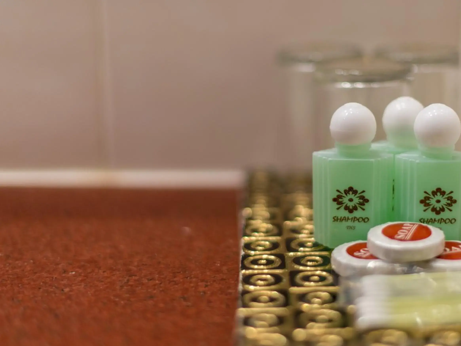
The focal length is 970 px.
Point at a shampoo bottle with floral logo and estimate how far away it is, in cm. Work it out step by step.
Position in the image: (351, 180)
Opposite edges: (343, 243), (359, 104)
Size in the image = √((359 - 343)² + (243 - 104)²) = 140 px
Real size ≈ 7.4 cm
Depth = focal length × real size / size in the image = 970 × 7.4 / 140 = 51.3 cm
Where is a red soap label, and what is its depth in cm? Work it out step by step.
Position in the image: (406, 232)
Opposite edges: (381, 231), (431, 232)
Size in the image = √((431 - 381)² + (232 - 231)²) = 50 px
Real size ≈ 2.5 cm
Depth = focal length × real size / size in the image = 970 × 2.5 / 50 = 48.5 cm
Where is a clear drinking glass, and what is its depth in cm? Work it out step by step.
Position in the image: (305, 93)
Opposite edges: (291, 168), (316, 43)
Size in the image = √((316 - 291)² + (168 - 43)²) = 127 px
Real size ≈ 8.9 cm
Depth = focal length × real size / size in the image = 970 × 8.9 / 127 = 68.0 cm
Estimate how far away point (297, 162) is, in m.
0.70
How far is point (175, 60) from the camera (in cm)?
70.8
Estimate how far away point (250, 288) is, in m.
0.47
